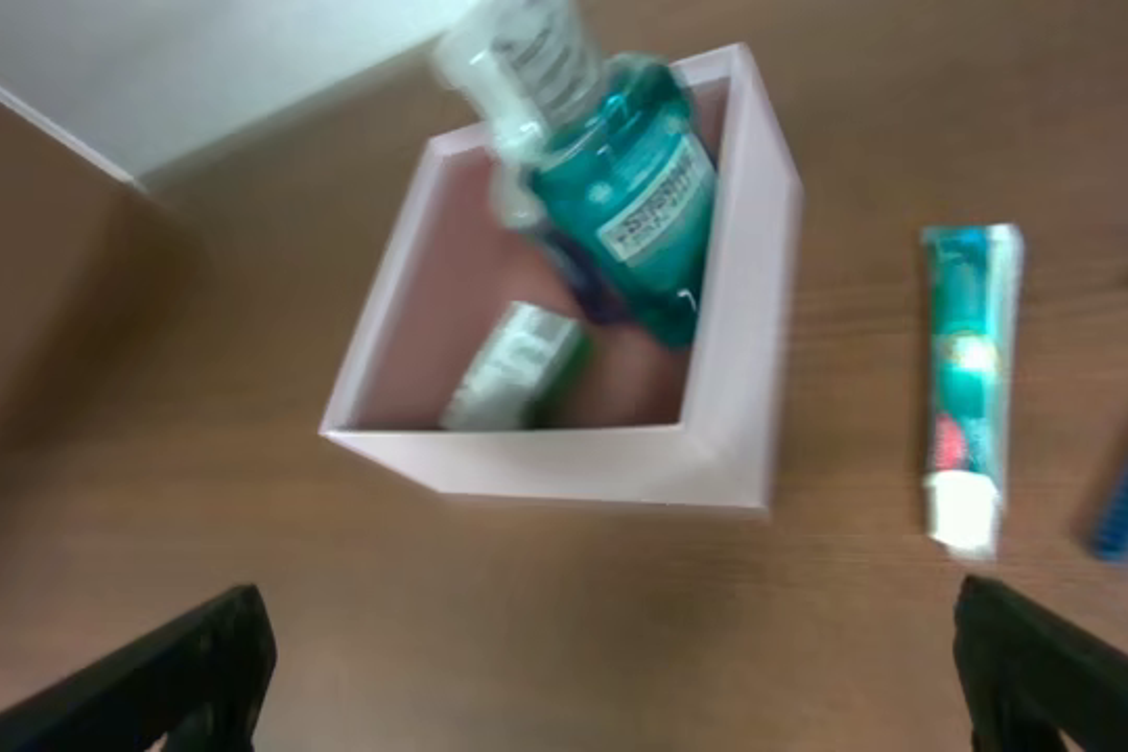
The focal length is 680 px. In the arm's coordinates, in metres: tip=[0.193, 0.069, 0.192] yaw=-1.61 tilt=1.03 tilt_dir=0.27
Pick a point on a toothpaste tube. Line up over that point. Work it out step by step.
Toothpaste tube: at (974, 253)
Going straight down, the gripper lands at: (845, 711)
Gap right in the image ≈ 0.087 m
Gap up in the image ≈ 0.177 m
Image right, in the arm's axes = (cos(yaw), sin(yaw)) = (cos(-1.61), sin(-1.61)) = (-0.039, -0.999)
Image up, in the arm's axes = (-sin(yaw), cos(yaw)) = (0.999, -0.039)
Move = gap right * image right + gap up * image up = 0.087 * (-0.039, -0.999) + 0.177 * (0.999, -0.039) = (0.173, -0.094) m
Target = tip + move = (0.193, 0.069) + (0.173, -0.094) = (0.366, -0.025) m
Distance to move = sqrt(0.173^2 + (-0.094)^2) = 0.197 m
Lined up before moving (within 0.02 m)? 0.197 >= 0.02, so no
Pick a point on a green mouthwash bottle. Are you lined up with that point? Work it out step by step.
Green mouthwash bottle: at (590, 115)
Going straight down, the gripper lands at: (845, 711)
Gap right in the image ≈ -0.038 m
Gap up in the image ≈ 0.199 m
Image right, in the arm's axes = (cos(yaw), sin(yaw)) = (cos(-1.61), sin(-1.61)) = (-0.039, -0.999)
Image up, in the arm's axes = (-sin(yaw), cos(yaw)) = (0.999, -0.039)
Move = gap right * image right + gap up * image up = -0.038 * (-0.039, -0.999) + 0.199 * (0.999, -0.039) = (0.200, 0.030) m
Target = tip + move = (0.193, 0.069) + (0.200, 0.030) = (0.393, 0.099) m
Distance to move = sqrt(0.200^2 + 0.030^2) = 0.202 m
Lined up (within 0.02 m)? 0.202 >= 0.02, so no
